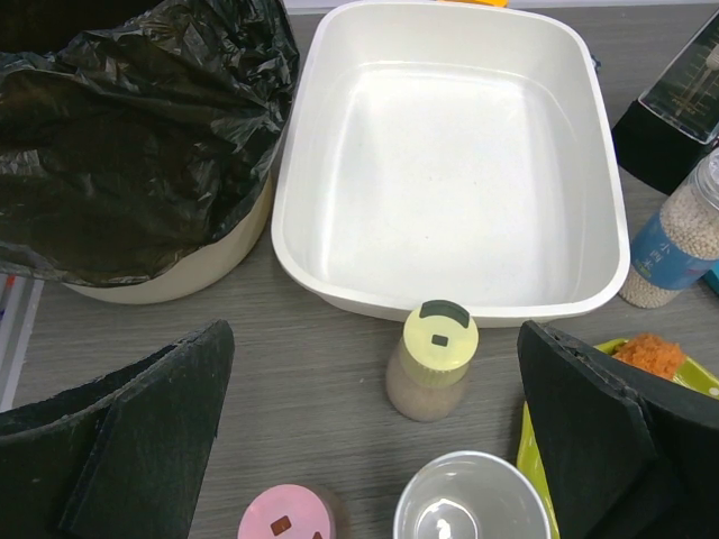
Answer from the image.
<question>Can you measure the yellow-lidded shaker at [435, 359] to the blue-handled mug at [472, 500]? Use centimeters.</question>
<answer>Approx. 10.7 cm</answer>
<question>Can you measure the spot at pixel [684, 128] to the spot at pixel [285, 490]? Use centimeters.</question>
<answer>Approx. 46.0 cm</answer>
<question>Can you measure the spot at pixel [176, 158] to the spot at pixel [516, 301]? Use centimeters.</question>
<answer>Approx. 29.3 cm</answer>
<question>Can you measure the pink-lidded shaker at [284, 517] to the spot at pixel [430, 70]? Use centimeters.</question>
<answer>Approx. 48.3 cm</answer>
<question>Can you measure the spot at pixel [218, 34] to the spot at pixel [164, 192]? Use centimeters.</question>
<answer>Approx. 9.6 cm</answer>
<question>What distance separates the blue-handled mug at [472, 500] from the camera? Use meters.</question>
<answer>Approx. 0.316 m</answer>
